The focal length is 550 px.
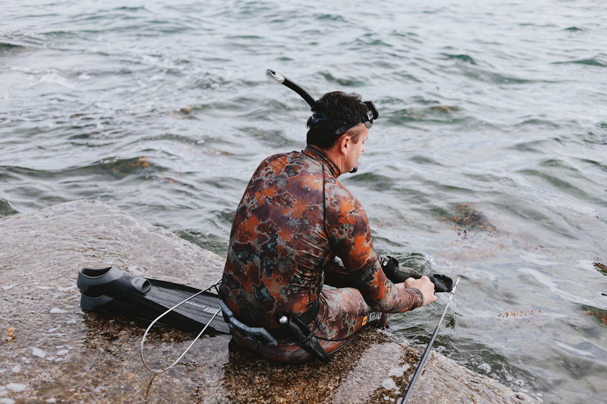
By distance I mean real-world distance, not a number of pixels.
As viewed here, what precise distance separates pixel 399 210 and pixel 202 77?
26.8 feet

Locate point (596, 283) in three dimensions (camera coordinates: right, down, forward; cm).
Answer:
(331, 93, 617)

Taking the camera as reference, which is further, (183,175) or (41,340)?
(183,175)

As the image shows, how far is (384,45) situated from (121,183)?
38.6 ft

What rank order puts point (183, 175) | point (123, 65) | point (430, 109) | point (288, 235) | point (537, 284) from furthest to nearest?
point (123, 65) > point (430, 109) > point (183, 175) > point (537, 284) > point (288, 235)

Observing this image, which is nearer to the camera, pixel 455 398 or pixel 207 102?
pixel 455 398

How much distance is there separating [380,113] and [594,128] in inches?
172

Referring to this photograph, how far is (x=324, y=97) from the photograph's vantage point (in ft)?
11.2

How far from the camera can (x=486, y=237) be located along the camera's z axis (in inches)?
285

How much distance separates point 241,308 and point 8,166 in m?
7.27

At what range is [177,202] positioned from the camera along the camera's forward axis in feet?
26.3

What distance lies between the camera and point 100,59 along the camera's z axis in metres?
15.8

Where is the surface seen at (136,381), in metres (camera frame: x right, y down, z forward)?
(-1.05, 1.13, 3.43)

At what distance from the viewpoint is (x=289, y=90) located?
1354 cm

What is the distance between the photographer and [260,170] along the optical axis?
336cm

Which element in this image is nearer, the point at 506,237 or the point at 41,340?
the point at 41,340

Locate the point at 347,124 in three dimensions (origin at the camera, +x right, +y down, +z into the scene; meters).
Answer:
(0.27, -0.48, 3.36)

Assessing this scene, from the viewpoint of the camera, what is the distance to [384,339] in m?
4.10

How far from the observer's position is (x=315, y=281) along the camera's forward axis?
3.41 metres

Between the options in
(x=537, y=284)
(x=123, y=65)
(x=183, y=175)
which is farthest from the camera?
(x=123, y=65)

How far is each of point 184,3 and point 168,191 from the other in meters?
19.7

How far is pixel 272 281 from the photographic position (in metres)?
3.27

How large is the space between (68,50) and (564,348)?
1621cm
